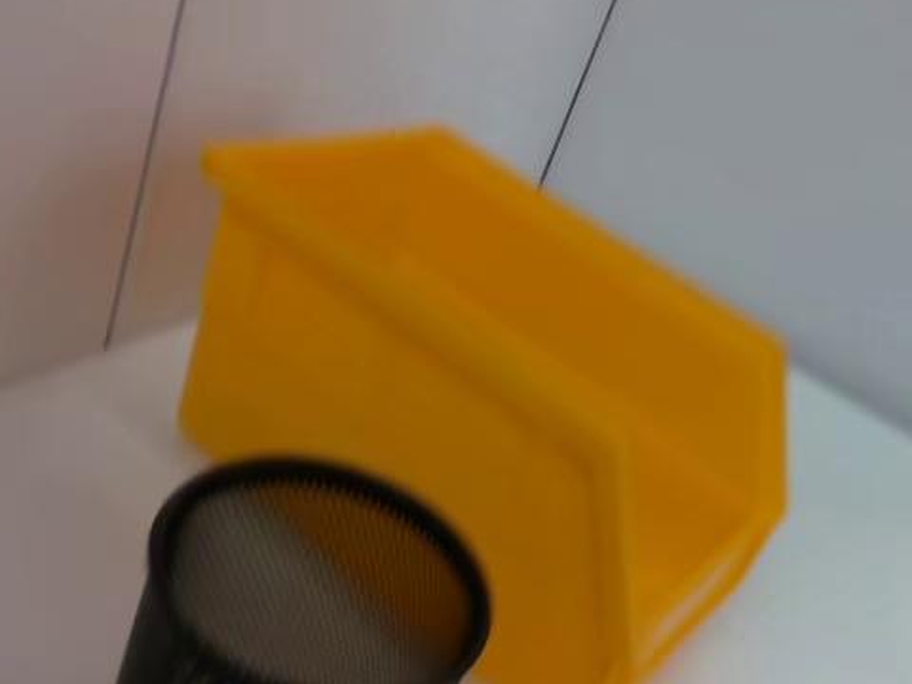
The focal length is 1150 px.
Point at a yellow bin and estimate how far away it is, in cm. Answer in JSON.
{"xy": [420, 323], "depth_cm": 37.2}
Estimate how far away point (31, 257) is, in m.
0.437
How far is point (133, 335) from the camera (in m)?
0.511
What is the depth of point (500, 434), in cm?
36.8
